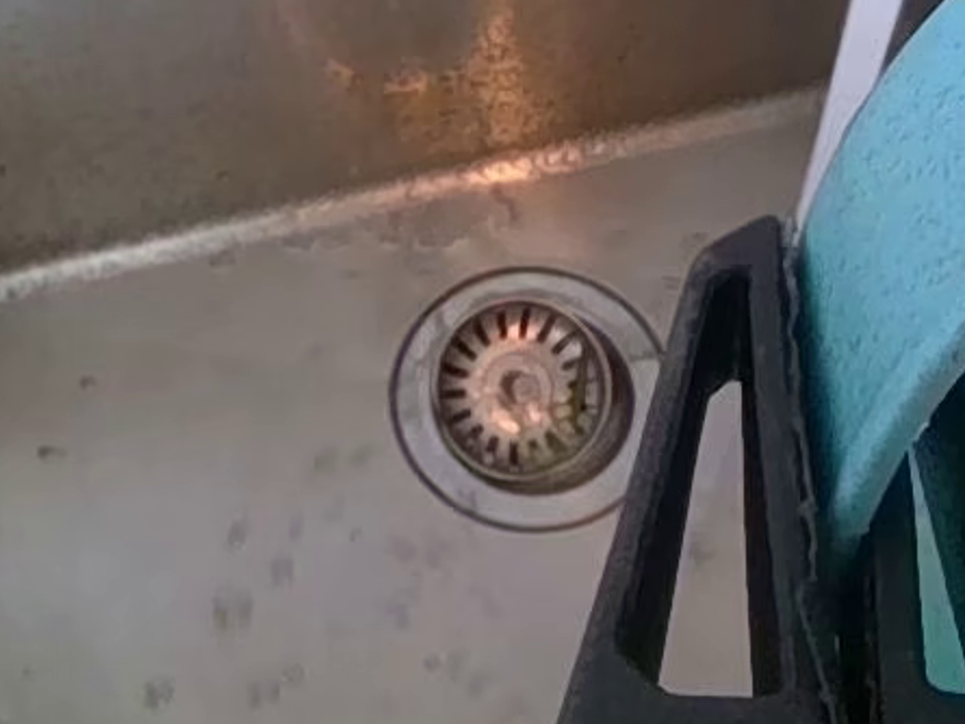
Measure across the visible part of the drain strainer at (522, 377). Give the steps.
True size ≈ 11.0 cm
Opposite edges: (482, 518), (553, 270)
Size in the image = √((553 − 482)² + (518 − 270)²) = 258 px
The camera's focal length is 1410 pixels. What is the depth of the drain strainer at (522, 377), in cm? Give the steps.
Distance from the camera = focal length × true size / size in the image = 1410 × 11.0 / 258 = 60.1 cm
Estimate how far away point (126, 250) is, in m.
0.565
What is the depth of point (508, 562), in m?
0.555
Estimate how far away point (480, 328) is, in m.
0.587
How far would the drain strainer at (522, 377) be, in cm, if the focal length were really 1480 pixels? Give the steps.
Distance from the camera = focal length × true size / size in the image = 1480 × 11.0 / 258 = 63.1 cm
